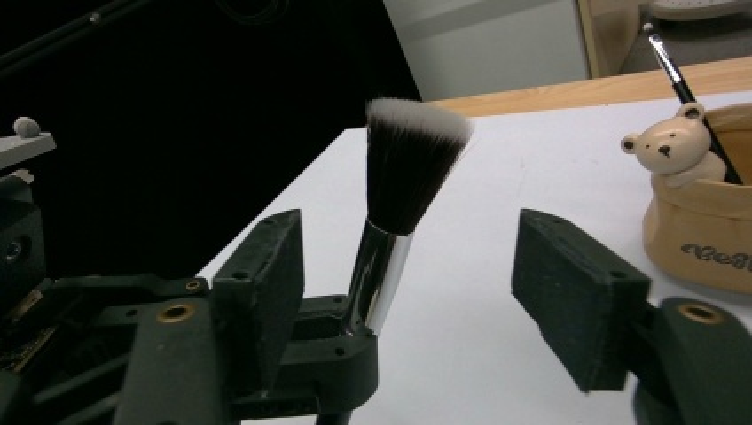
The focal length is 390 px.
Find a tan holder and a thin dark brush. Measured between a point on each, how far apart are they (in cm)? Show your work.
Tan holder: pixel (697, 215), depth ≈ 18.5 cm
Thin dark brush: pixel (419, 133), depth ≈ 8.6 cm
Offset across the image ≈ 14.8 cm
Depth offset = 18.5 − 8.6 = 9.9 cm
Total distance = √(offset across the image² + depth offset²) = √(14.8² + 9.9²) = 17.8 cm
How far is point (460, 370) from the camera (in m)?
0.24
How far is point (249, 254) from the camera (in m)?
0.08
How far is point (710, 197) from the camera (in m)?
0.17
